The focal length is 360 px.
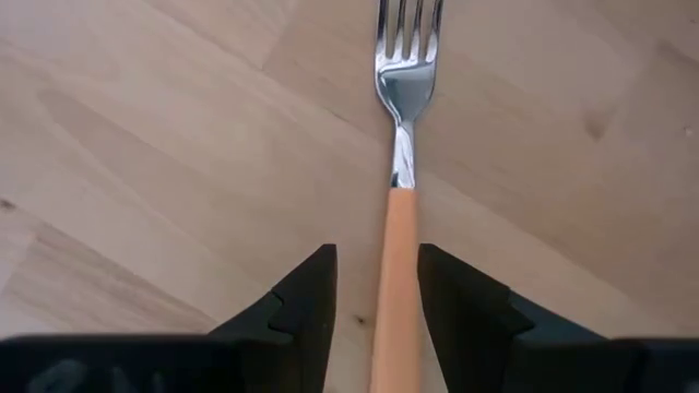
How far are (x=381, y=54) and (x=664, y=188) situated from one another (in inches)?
4.93

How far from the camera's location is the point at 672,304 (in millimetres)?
143

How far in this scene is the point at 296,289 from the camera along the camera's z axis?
2.77 inches

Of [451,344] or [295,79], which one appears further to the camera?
[295,79]

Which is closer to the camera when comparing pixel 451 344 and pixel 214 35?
pixel 451 344

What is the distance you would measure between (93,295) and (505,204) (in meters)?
0.170

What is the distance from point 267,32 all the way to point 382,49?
0.046 m

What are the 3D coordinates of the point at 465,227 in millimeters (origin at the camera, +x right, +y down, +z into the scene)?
(47, 13, 142)

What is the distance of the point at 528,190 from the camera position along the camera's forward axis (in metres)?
0.141

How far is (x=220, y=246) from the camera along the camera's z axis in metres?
0.142

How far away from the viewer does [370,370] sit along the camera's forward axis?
0.145m

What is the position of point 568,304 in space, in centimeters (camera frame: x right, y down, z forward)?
(9.0, 4.5, 14.3)

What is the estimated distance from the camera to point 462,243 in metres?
0.142

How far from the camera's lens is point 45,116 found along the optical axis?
0.457 ft

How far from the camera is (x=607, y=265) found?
0.142 meters

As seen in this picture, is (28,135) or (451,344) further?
(28,135)

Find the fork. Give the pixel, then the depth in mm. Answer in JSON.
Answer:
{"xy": [399, 251], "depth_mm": 135}
